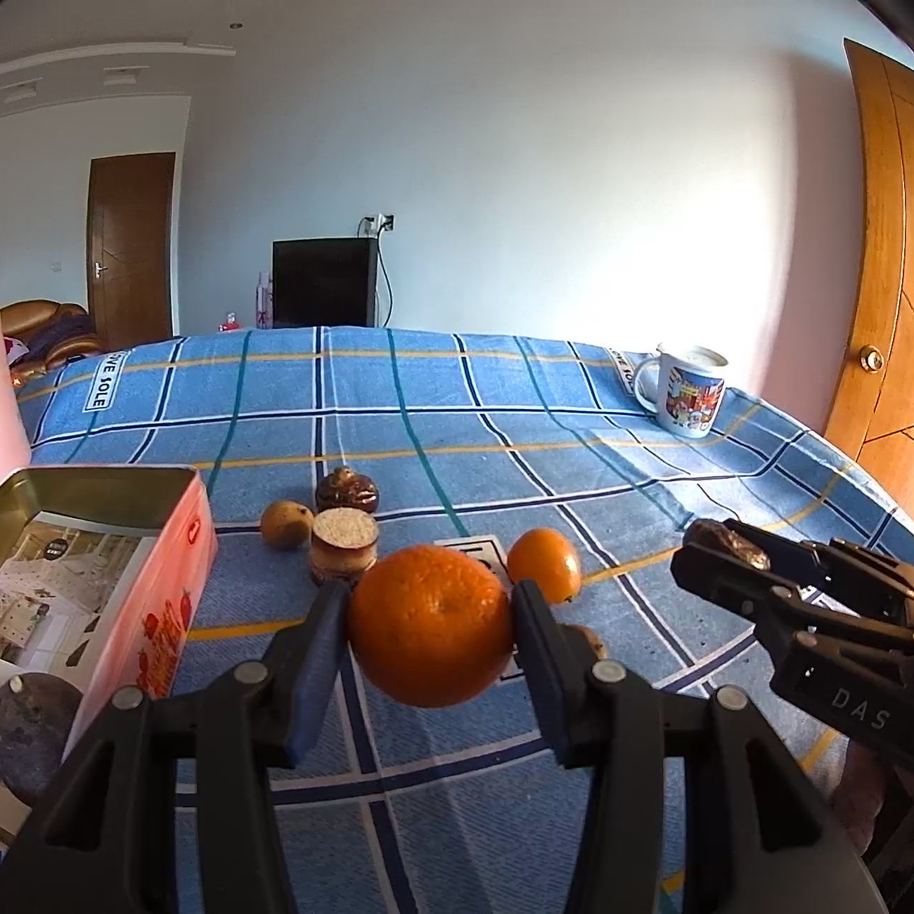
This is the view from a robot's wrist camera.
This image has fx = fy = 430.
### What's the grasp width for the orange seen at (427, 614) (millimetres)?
42 mm.

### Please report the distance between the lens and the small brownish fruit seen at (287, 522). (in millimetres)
215 mm.

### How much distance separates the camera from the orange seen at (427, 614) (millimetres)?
101 mm.

